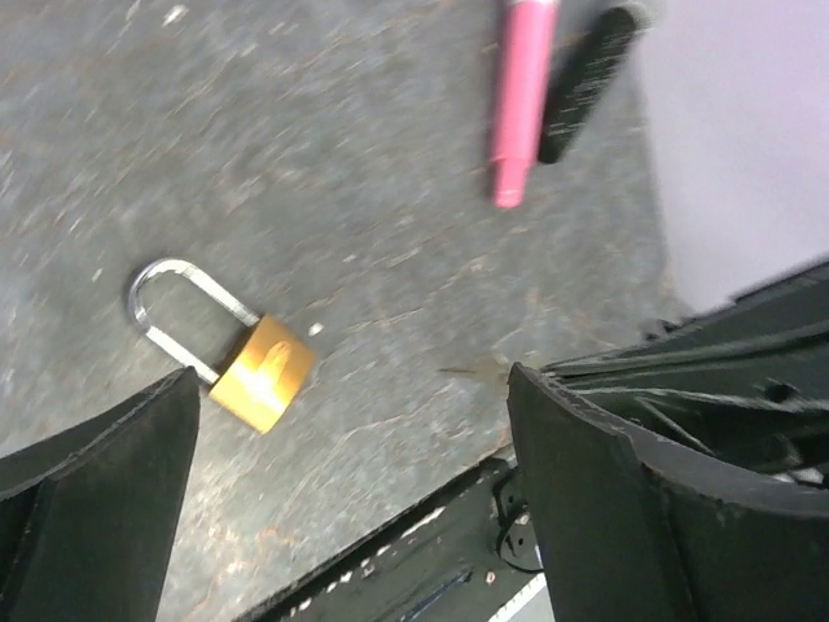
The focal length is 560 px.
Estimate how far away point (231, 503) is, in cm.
33.6
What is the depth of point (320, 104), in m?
0.372
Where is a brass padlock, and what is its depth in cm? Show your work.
Pixel: (259, 382)
Edges: (134, 282), (294, 394)
Apparent span = sqrt((294 - 134)^2 + (394 - 282)^2) = 195 px
Actual span: about 11.1 cm
Distance = focal length * actual span / apparent span = 560 * 11.1 / 195 = 31.9 cm
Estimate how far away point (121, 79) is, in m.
0.301
